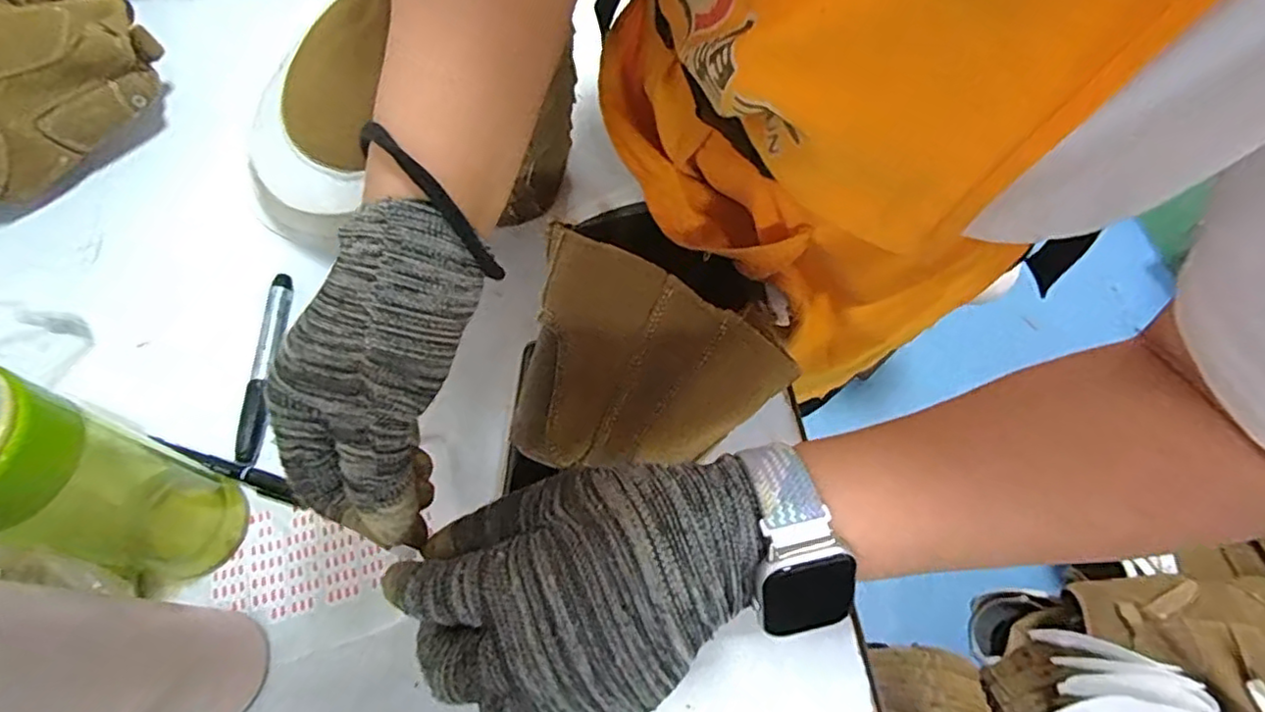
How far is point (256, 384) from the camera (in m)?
0.44
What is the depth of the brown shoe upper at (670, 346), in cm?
37.5
